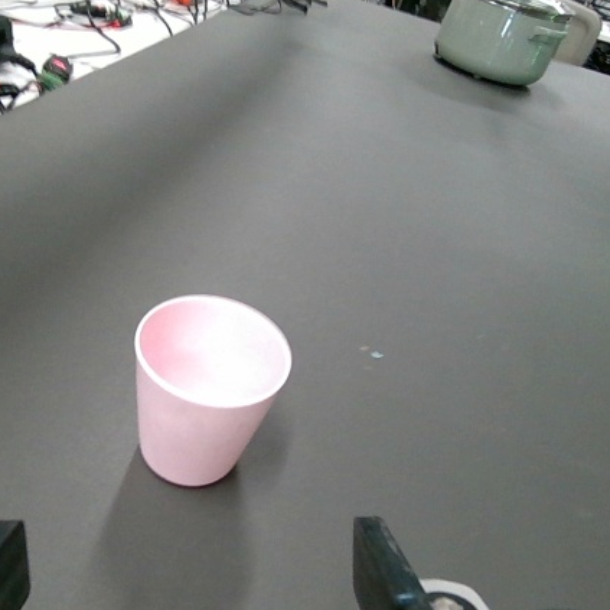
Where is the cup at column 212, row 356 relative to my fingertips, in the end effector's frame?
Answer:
right: 0.002 m, up: 0.043 m and forward: 0.148 m
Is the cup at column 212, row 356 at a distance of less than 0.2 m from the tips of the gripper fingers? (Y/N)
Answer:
Y
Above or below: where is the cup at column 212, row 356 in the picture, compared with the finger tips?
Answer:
above
